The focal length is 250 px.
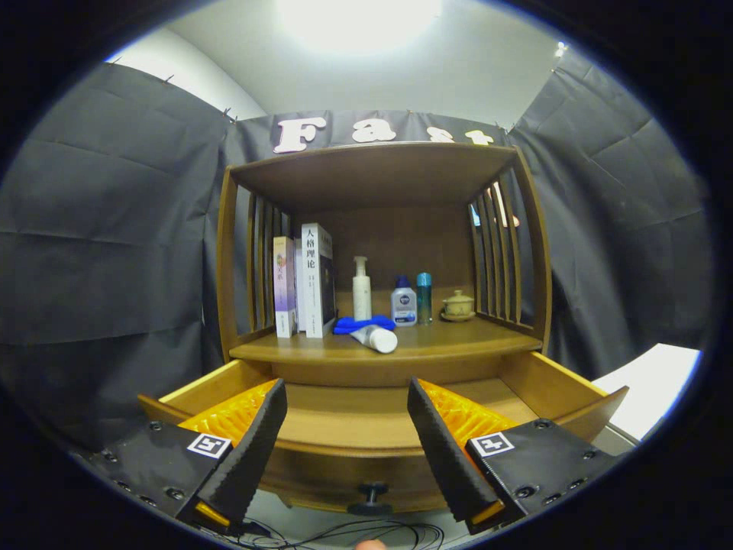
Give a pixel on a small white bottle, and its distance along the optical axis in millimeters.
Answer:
[403, 301], 569 millimeters

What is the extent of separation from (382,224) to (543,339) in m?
0.53

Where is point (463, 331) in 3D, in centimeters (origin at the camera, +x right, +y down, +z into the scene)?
(19.9, 13.1, 47.3)

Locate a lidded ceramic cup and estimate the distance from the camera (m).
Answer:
(457,305), 0.569 m

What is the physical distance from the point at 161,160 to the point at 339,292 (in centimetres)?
100.5

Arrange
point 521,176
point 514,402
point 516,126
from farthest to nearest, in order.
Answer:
point 516,126, point 521,176, point 514,402

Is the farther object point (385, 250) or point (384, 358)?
point (385, 250)

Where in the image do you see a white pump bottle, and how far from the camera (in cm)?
(361, 289), 58.1 cm

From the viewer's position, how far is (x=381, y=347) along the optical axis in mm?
358

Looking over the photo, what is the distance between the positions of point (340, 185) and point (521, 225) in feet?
3.28

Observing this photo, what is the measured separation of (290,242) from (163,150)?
36.24 inches

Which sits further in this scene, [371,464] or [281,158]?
[281,158]

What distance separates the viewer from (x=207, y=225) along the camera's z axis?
860mm

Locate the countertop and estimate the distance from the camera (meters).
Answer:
[467, 341], 0.399 meters

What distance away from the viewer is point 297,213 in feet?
2.25

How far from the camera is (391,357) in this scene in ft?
1.14

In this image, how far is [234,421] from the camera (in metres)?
0.08

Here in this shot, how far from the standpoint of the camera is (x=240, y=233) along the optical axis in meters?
0.87

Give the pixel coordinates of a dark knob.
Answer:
(370, 498)

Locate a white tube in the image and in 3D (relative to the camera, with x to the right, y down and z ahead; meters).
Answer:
[375,338], at (0.014, 0.107, 0.360)

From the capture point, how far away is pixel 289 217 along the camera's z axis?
683 millimetres

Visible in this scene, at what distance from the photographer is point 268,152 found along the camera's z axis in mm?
1085

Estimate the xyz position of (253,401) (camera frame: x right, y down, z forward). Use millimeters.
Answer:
(-60, 77, 108)
